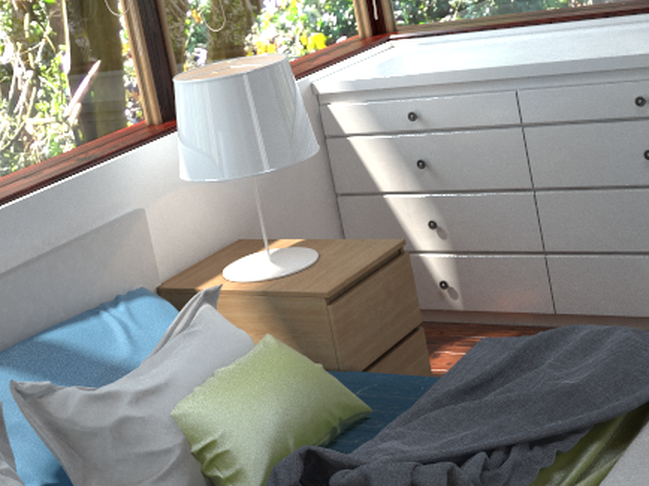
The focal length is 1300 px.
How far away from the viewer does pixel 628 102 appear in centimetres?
393

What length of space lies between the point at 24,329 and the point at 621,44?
2.02 metres

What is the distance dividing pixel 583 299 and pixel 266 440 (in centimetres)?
166

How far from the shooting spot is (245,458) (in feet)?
9.38

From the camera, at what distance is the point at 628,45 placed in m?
4.04

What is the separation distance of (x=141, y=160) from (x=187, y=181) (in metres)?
0.22

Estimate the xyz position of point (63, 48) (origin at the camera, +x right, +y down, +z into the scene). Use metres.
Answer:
(-0.76, -0.56, 3.71)

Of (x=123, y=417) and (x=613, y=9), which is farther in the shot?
(x=613, y=9)

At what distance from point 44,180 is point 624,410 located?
1.64 meters

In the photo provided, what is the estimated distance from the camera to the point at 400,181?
4461mm

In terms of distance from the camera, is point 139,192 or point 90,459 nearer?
point 90,459

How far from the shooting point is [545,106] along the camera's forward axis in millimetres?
4081

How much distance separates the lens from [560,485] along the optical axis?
258 cm

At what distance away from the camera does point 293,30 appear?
4.68 m

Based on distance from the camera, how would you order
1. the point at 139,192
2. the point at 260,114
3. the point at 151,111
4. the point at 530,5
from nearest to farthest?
the point at 260,114 < the point at 139,192 < the point at 151,111 < the point at 530,5

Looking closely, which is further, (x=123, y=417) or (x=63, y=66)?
(x=63, y=66)

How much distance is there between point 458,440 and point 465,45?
229cm

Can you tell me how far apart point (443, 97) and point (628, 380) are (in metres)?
1.63

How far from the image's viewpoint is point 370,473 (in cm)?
244

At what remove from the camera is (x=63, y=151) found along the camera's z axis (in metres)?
3.72

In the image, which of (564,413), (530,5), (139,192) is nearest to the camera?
(564,413)

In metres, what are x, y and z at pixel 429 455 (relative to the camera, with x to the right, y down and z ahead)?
(0.20, 0.39, 2.57)

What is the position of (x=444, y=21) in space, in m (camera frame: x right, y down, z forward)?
(0.46, -0.85, 4.97)
